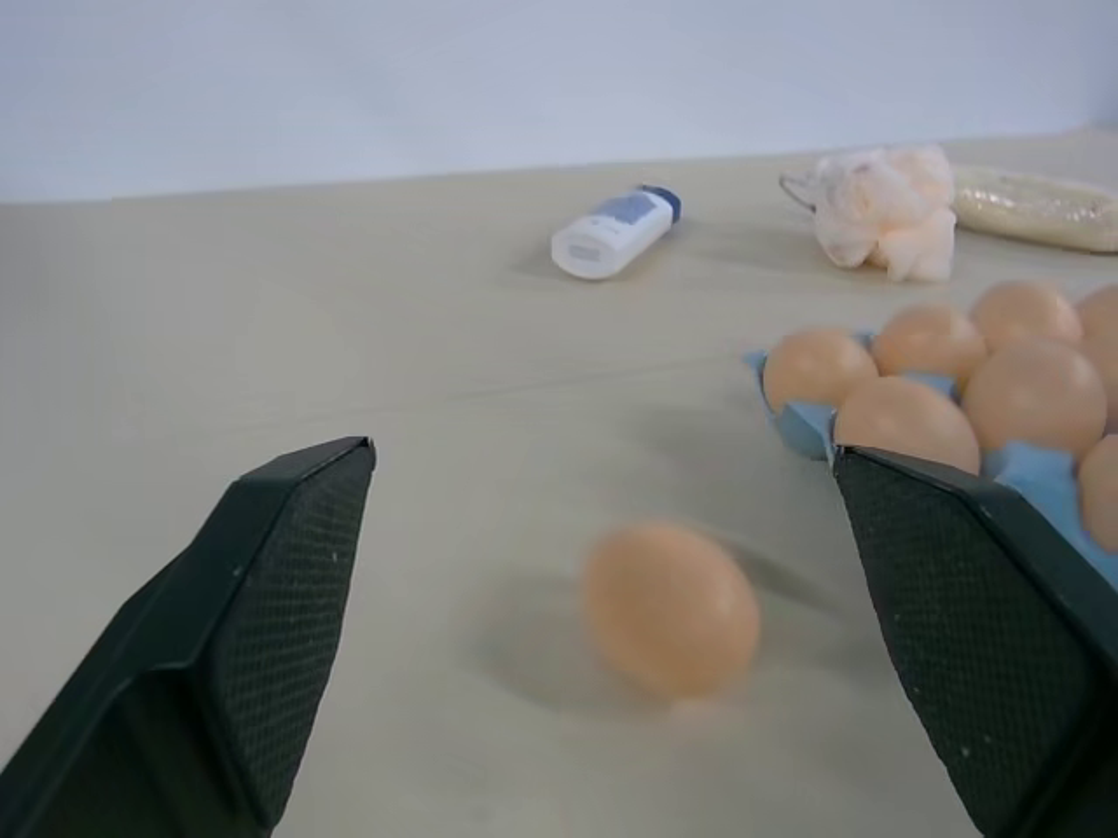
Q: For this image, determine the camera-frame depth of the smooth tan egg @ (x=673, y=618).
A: 15.4 cm.
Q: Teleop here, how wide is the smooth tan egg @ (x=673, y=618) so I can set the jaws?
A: 3.7 cm.
